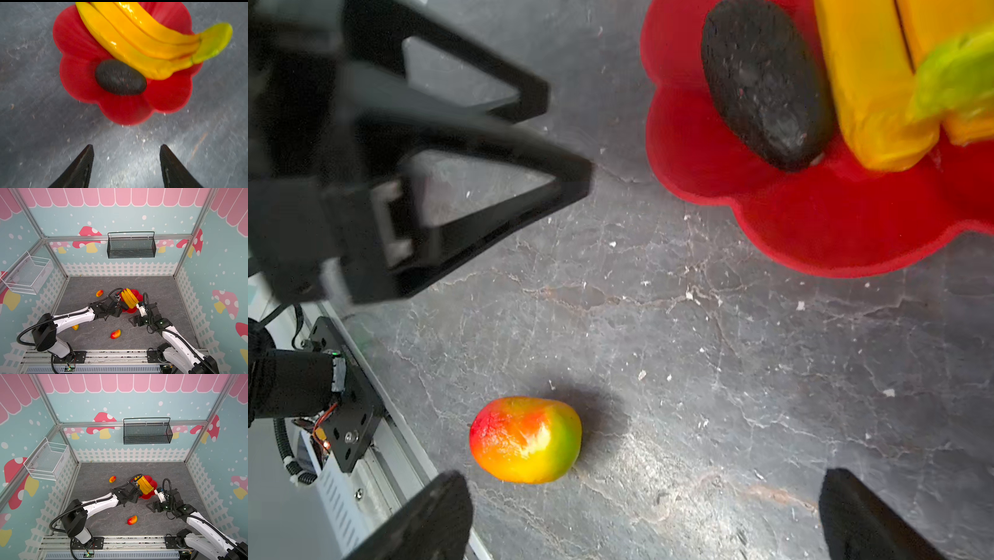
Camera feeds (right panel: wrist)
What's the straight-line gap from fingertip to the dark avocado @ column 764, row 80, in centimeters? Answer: 18.1 centimetres
